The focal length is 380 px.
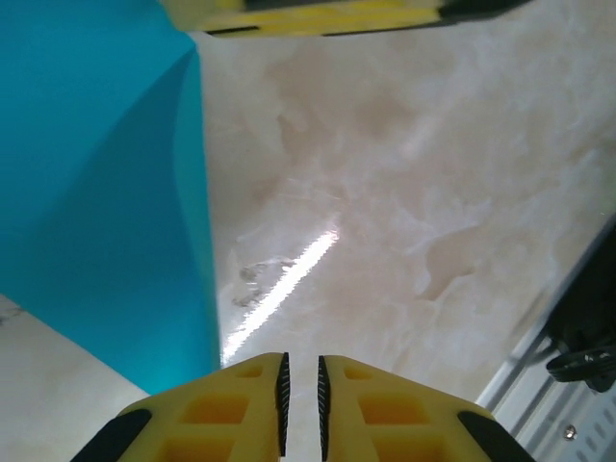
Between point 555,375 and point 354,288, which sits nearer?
point 354,288

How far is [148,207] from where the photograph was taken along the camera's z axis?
0.132m

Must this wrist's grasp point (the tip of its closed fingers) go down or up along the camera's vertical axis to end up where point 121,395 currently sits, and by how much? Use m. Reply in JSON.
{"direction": "down", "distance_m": 0.024}

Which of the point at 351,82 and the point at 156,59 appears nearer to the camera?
the point at 156,59

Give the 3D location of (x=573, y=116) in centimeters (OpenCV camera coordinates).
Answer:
(15.2, -6.6, 20.9)

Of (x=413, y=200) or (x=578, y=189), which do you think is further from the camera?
(x=578, y=189)

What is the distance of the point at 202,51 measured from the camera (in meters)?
0.132

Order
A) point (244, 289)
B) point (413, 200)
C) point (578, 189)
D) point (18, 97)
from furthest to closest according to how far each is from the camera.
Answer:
point (578, 189) → point (413, 200) → point (244, 289) → point (18, 97)

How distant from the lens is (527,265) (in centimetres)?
20.9

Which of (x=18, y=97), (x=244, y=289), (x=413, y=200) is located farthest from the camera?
(x=413, y=200)

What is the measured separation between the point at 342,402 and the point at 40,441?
12.0cm

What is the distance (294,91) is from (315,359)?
0.111 meters

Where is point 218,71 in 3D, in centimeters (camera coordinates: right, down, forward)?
(-3.0, -5.8, 13.5)

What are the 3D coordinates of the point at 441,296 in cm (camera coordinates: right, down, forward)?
(6.9, 3.1, 18.7)

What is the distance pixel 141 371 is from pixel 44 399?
3.1 cm

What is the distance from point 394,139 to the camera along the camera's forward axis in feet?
0.545

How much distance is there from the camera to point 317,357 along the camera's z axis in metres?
0.164

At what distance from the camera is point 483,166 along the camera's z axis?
0.188 metres

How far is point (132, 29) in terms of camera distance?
4.85 inches

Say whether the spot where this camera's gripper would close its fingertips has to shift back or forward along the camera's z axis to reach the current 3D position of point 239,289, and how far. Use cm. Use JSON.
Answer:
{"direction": "forward", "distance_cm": 5.4}

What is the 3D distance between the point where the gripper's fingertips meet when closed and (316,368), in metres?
0.075

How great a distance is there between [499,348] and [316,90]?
0.554 ft

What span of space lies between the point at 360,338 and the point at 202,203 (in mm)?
92

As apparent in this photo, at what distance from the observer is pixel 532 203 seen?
205 mm

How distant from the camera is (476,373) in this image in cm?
20.3

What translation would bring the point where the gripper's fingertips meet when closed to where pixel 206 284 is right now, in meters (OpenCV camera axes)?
(-0.037, -0.015, 0.049)

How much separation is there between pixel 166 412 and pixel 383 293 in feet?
0.413
